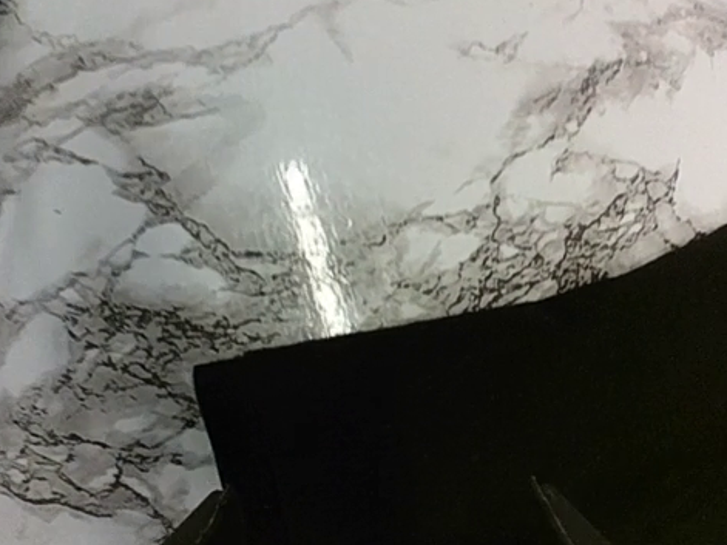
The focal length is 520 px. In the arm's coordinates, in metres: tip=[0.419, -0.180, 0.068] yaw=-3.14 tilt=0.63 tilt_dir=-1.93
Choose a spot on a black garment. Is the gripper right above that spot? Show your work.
Black garment: at (683, 394)
Spot straight below the gripper: (333, 449)
Gap right in the picture ≈ 0.141 m
Gap up in the picture ≈ 0.005 m
Picture right, in the arm's axes = (cos(yaw), sin(yaw)) = (cos(-3.14), sin(-3.14)) = (-1.000, -0.002)
Picture up, in the arm's axes = (-sin(yaw), cos(yaw)) = (0.002, -1.000)
Move = gap right × picture right + gap up × picture up = 0.141 × (-1.000, -0.002) + 0.005 × (0.002, -1.000) = (-0.141, -0.005) m
New position = tip + move = (0.419, -0.180) + (-0.141, -0.005) = (0.278, -0.185) m
Distance to move = √((-0.141)² + (-0.005)²) = 0.141 m
Lined up (within 0.02 m)? 0.141 ≥ 0.02, so no
